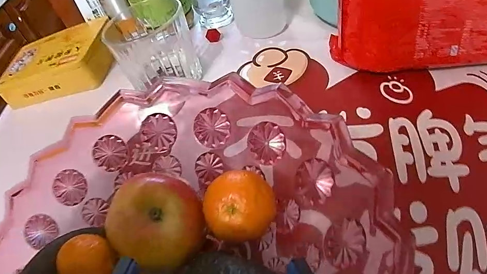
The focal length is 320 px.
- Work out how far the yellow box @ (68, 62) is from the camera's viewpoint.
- 34.0 cm
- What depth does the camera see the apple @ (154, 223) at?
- 18.8 cm
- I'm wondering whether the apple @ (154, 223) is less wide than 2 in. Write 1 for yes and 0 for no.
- 0
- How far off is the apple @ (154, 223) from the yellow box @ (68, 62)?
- 26.9 cm
